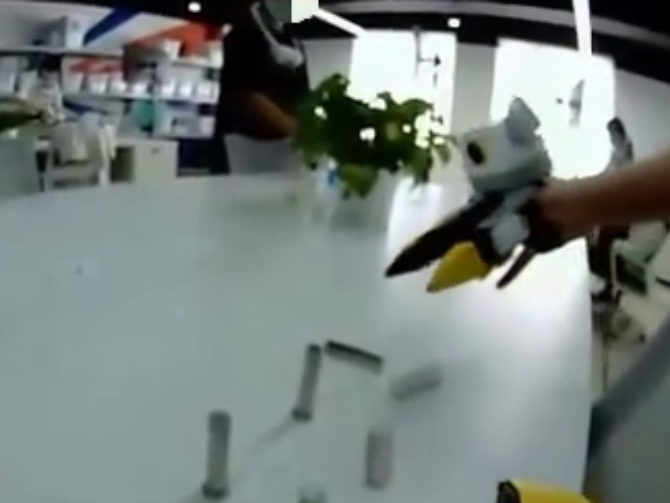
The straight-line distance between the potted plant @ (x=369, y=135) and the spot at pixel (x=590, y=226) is 63.1 centimeters.
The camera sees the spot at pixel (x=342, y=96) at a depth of 94.7 centimeters.
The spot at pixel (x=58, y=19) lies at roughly 370.1 centimeters from the camera.
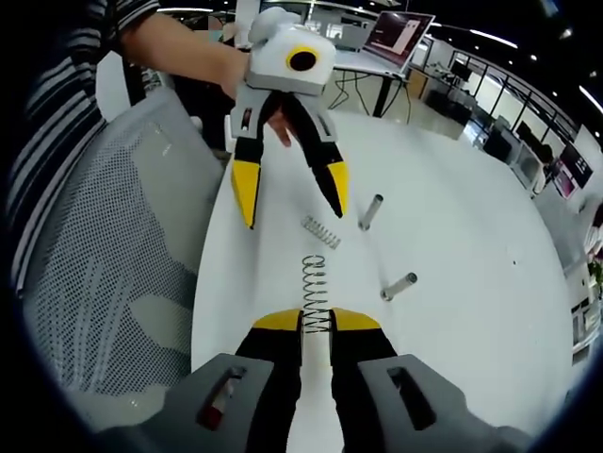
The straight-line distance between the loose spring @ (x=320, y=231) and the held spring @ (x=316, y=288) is 7.4 centimeters.
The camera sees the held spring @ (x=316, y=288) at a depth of 20.9 centimeters.
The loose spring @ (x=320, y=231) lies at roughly 25.2 centimeters from the camera.
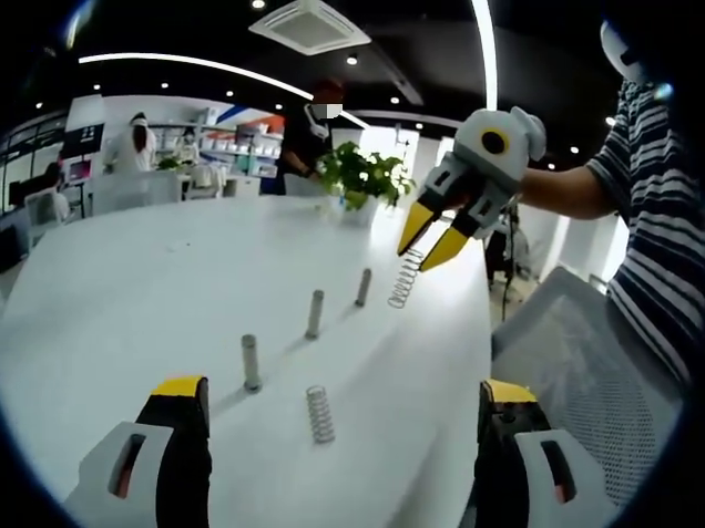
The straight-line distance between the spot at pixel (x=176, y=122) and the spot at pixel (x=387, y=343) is 525.1 centimeters.
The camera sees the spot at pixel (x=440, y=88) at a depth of 299.0 centimeters.
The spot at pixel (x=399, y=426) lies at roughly 16.5 centimeters from the camera.
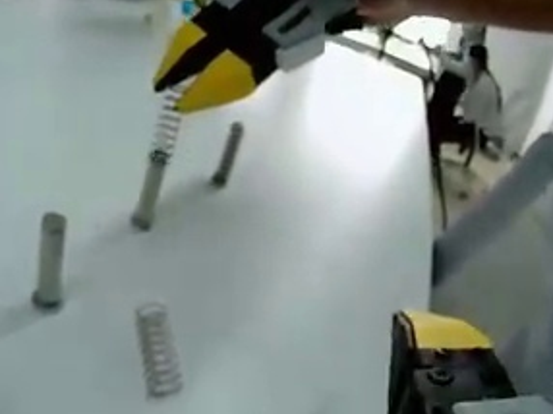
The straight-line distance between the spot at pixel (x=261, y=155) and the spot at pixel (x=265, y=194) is 8.6 centimeters.
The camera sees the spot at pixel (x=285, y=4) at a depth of 23.6 centimeters.
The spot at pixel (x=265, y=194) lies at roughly 38.5 centimeters from the camera.
